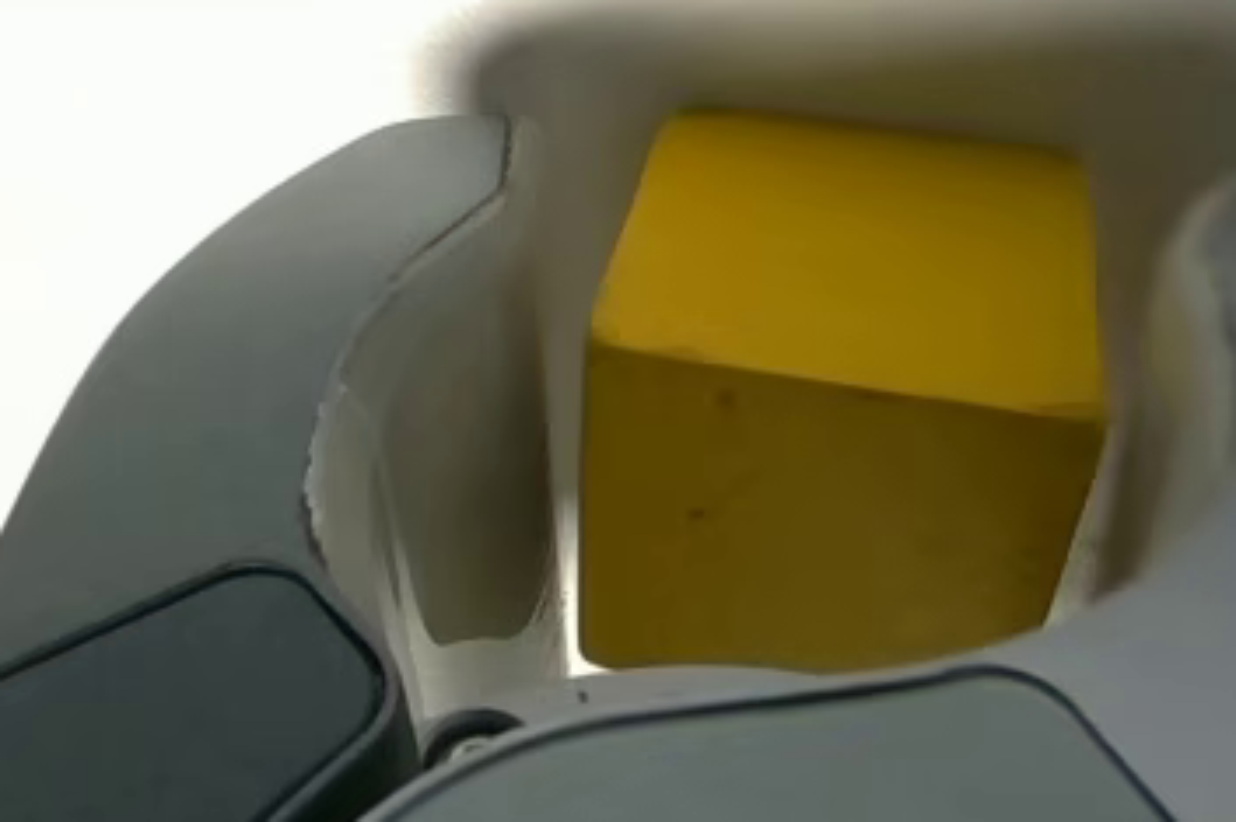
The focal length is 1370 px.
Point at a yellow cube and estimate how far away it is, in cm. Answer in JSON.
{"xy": [842, 397], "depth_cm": 10.5}
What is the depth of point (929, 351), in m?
0.11
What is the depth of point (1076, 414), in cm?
10.1
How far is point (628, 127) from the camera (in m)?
0.14
